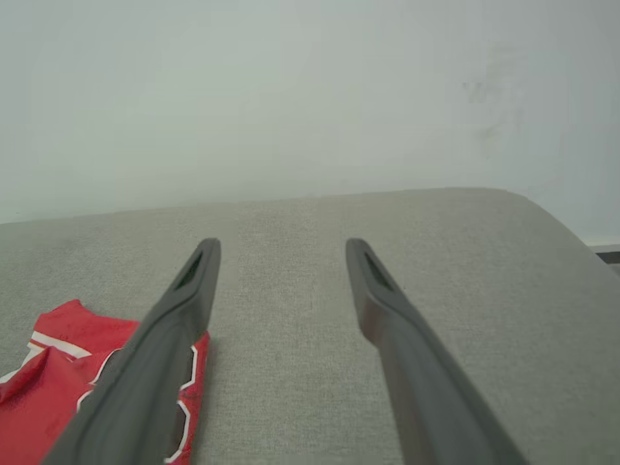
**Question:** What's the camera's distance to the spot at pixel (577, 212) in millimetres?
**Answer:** 738 mm.

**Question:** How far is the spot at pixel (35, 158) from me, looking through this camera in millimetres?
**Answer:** 657 mm.

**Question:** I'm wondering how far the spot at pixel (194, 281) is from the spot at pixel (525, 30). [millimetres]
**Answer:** 698 mm.

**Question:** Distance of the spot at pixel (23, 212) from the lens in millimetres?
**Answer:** 740 mm.

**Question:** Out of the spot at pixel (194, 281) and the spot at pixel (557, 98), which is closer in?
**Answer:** The spot at pixel (194, 281).

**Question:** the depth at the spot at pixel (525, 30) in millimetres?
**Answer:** 543 mm.

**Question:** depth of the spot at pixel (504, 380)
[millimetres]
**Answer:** 256 mm.

